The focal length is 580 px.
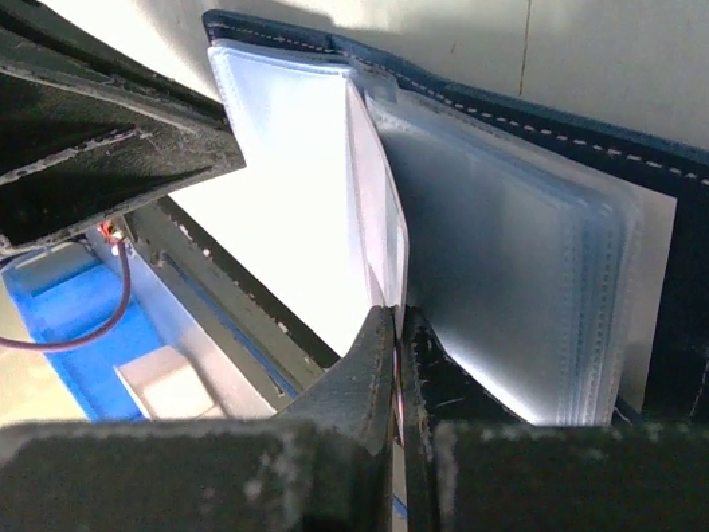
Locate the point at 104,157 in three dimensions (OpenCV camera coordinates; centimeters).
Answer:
(-7.9, -3.4, 18.9)

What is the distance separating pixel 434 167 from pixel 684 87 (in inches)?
1.89

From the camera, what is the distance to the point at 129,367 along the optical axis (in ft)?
2.038

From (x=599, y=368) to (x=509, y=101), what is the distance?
5.2 cm

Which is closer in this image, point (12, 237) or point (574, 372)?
point (574, 372)

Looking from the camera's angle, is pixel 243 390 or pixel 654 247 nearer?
pixel 654 247

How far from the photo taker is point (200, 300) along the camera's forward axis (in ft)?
1.307

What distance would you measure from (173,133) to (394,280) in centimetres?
9.5

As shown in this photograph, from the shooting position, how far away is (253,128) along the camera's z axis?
0.171 m

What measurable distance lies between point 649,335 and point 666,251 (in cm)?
1.8

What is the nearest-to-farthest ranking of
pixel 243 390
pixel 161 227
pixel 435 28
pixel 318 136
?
1. pixel 435 28
2. pixel 318 136
3. pixel 161 227
4. pixel 243 390

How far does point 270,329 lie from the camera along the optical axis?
1.012ft

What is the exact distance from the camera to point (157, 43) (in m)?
0.229

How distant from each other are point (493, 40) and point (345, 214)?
0.078 m

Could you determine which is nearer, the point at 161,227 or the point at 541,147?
the point at 541,147

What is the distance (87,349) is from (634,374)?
697mm

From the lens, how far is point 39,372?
899 mm

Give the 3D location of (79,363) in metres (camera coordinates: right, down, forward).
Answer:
(-0.316, 0.112, 0.698)

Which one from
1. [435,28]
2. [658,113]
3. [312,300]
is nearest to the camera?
[658,113]

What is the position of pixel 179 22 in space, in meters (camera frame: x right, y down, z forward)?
(-0.061, -0.085, 0.203)

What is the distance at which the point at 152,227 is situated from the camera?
41.4 cm

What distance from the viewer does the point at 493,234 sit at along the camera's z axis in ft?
0.353

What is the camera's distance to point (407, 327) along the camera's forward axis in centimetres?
12.4
